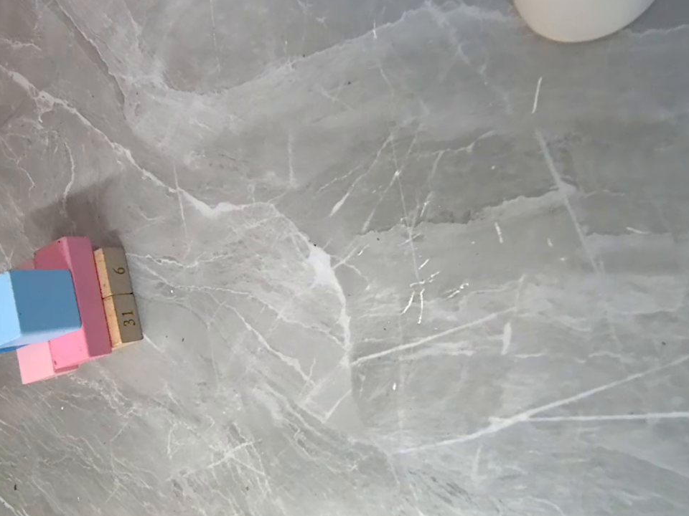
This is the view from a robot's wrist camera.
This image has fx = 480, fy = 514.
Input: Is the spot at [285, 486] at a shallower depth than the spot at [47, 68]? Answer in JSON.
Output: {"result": true}
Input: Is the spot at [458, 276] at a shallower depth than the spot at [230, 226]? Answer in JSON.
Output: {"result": true}
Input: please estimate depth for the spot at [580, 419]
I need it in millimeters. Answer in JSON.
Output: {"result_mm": 171}
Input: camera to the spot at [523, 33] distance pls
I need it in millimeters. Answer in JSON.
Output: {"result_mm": 180}
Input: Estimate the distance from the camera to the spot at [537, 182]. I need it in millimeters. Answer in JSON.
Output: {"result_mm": 178}
